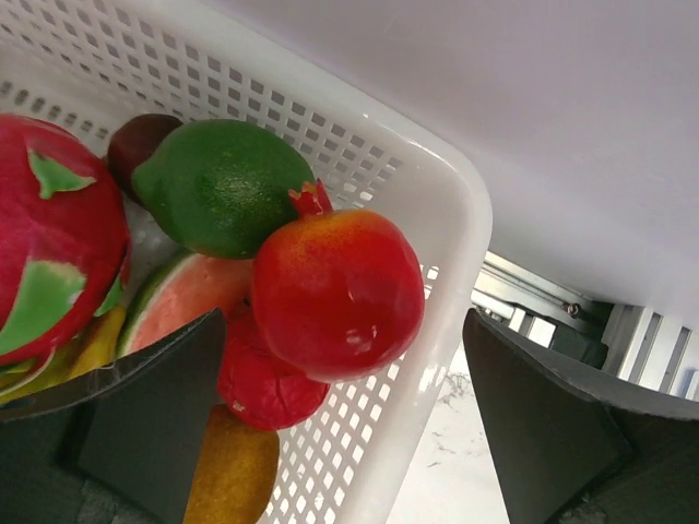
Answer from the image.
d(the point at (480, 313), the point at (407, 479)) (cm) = 21
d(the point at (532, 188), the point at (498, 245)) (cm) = 11
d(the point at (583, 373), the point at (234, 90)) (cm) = 19
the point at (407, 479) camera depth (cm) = 30
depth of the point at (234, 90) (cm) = 20
